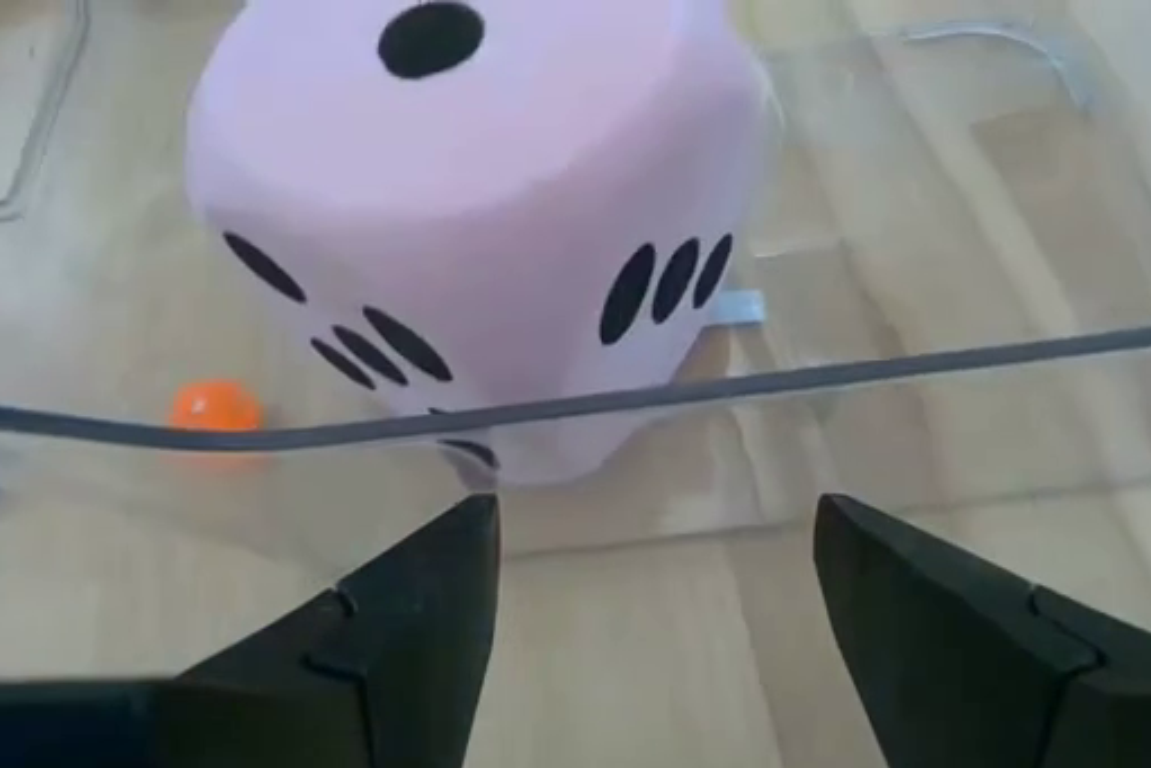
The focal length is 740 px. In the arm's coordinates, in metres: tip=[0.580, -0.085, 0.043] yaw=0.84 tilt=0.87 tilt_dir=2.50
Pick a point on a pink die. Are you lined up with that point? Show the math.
Pink die: at (480, 215)
Spot straight below the gripper: (675, 608)
Offset right in the image ≈ -0.025 m
Offset up in the image ≈ 0.038 m
Image right, in the arm's axes = (cos(yaw), sin(yaw)) = (cos(0.84), sin(0.84)) = (0.667, 0.745)
Image up, in the arm's axes = (-sin(yaw), cos(yaw)) = (-0.745, 0.667)
Move = offset right × image right + offset up × image up = -0.025 × (0.667, 0.745) + 0.038 × (-0.745, 0.667) = (-0.045, 0.007) m
Goal = tip + move = (0.580, -0.085) + (-0.045, 0.007) = (0.535, -0.078) m
Length of the move = √((-0.045)² + 0.007²) = 0.046 m
Lined up (within 0.02 m)? 0.046 ≥ 0.02, so no
